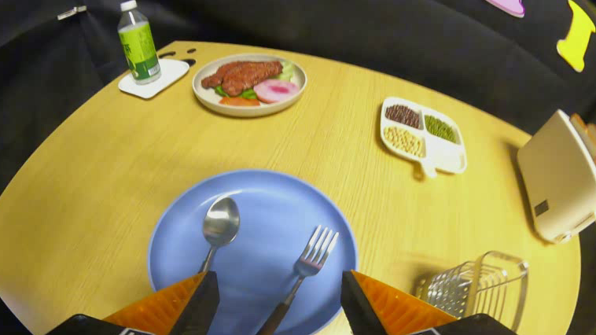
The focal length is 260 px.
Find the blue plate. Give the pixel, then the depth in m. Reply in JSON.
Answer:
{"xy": [256, 200], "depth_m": 0.269}

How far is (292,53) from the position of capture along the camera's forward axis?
57.8cm

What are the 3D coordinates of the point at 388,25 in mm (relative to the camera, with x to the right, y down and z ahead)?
(202, -362, 464)

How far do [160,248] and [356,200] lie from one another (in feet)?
0.717

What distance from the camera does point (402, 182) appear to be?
12.55 inches

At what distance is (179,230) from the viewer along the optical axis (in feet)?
0.754

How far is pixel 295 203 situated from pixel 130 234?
0.188 m

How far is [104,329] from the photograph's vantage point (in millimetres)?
55

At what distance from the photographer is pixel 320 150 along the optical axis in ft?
1.121

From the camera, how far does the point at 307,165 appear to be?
32.0 centimetres

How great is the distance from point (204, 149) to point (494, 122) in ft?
2.205

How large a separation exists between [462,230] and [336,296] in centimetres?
19.2

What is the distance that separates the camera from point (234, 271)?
21.4 cm

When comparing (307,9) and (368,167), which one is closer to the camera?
(368,167)

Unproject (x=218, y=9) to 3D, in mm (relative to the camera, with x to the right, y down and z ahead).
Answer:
(-193, -463, 510)

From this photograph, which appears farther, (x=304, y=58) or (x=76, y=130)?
(x=304, y=58)

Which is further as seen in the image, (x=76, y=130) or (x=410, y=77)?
(x=410, y=77)

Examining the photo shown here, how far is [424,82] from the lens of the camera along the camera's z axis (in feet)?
1.838
